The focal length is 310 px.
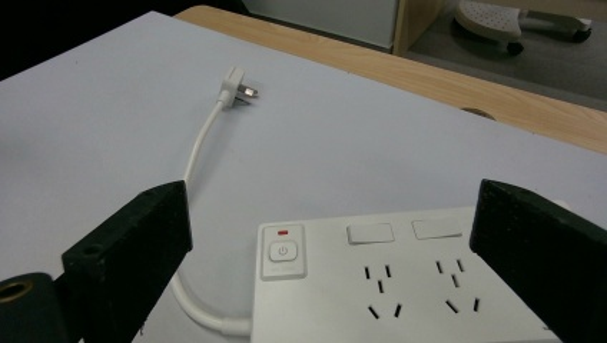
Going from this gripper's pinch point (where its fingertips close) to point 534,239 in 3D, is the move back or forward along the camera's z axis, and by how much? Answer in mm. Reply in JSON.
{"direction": "back", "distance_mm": 37}

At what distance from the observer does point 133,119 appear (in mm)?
348

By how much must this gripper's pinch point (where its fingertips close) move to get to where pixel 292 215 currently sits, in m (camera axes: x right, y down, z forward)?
(-0.017, 0.029, 0.138)

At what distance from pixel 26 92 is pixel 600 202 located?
62.6cm

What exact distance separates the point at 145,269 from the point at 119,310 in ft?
0.033

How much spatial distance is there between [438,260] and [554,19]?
6.628 ft

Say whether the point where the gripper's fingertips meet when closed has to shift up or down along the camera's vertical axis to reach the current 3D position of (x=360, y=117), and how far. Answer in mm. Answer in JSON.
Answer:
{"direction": "up", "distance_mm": 62}

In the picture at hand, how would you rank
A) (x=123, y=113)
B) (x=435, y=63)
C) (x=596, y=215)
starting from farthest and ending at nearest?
1. (x=435, y=63)
2. (x=123, y=113)
3. (x=596, y=215)

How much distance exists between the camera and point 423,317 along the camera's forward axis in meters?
0.172

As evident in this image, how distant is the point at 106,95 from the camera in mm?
385

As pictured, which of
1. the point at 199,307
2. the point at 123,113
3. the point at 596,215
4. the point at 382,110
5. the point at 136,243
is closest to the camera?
the point at 136,243

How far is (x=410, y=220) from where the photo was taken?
0.212 m

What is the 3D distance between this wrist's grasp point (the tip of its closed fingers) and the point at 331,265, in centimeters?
9.9

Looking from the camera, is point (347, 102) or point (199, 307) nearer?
point (199, 307)

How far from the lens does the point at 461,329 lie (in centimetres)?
16.7

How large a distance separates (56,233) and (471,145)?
0.369 m

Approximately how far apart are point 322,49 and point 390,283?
372mm

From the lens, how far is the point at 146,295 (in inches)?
2.78

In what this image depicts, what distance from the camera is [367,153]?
0.948 ft

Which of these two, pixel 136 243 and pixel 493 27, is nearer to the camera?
pixel 136 243

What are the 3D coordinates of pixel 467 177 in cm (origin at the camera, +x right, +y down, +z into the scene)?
(13.9, 0.6, 26.2)

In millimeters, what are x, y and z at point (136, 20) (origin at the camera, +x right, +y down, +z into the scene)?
(-284, -258, 528)

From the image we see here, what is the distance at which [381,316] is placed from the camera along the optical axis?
17.4 cm

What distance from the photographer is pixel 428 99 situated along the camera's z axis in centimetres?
33.5

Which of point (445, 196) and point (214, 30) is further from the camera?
point (214, 30)

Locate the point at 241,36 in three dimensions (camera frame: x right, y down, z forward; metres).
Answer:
(-0.100, -0.219, 0.502)

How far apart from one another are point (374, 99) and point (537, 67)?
1478 millimetres
